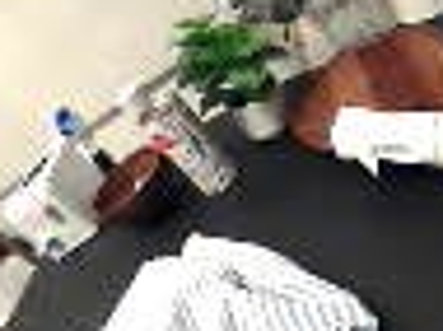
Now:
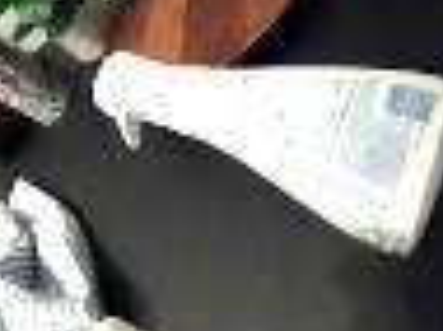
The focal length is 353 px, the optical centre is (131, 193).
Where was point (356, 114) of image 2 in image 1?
out of view
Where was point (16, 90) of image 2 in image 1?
[199, 152]
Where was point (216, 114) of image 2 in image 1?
out of view
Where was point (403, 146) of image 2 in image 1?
out of view
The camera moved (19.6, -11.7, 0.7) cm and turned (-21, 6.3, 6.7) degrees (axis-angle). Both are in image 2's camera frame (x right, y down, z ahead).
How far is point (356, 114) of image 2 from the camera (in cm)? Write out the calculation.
Match in image 1: out of view, so can't triangulate
Depth by eye ~ 16.0 cm
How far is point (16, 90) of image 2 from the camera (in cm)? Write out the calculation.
Match in image 1: (199, 152)
Lens distortion: too large to triangulate
Depth by eye ~ 49.2 cm
